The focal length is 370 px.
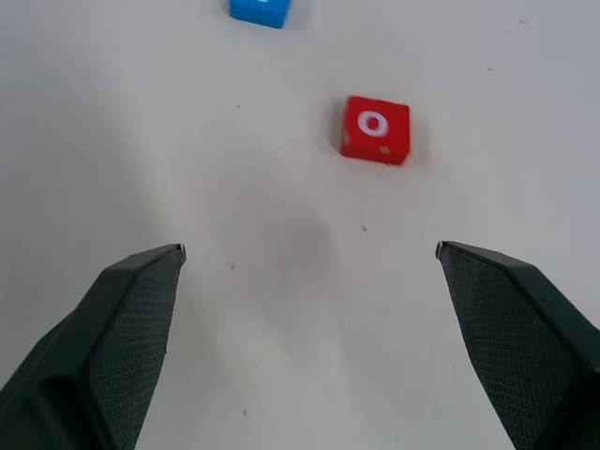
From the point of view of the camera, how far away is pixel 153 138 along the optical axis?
0.564 feet

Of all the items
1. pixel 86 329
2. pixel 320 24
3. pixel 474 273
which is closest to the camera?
pixel 86 329

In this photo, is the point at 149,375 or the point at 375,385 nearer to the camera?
the point at 149,375

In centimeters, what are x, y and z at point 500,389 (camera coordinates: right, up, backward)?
(4.2, -3.4, -7.5)

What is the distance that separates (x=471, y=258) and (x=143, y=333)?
0.246ft

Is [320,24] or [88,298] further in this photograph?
[320,24]

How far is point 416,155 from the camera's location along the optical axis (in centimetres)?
18.0

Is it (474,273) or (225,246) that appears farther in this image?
(225,246)

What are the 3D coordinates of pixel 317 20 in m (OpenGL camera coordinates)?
(0.013, 0.117, -0.211)

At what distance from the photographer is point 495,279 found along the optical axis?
7.7 cm

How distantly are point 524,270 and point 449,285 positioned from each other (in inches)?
1.13

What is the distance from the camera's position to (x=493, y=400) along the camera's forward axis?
78 mm

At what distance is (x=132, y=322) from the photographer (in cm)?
7.0

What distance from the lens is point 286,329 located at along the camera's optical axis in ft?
0.473

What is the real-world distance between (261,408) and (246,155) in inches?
4.21

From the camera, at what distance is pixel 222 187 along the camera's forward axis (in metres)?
0.166

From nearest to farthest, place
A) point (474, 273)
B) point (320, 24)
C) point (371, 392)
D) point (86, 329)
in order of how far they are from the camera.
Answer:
point (86, 329) → point (474, 273) → point (371, 392) → point (320, 24)

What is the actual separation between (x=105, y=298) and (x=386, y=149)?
0.139 meters

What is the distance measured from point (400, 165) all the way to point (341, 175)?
1.17 inches

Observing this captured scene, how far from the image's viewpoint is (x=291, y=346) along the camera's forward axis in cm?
14.2

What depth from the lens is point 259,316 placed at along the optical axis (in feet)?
0.475

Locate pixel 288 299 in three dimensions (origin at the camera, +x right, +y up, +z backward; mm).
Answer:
(-3, -30, -149)
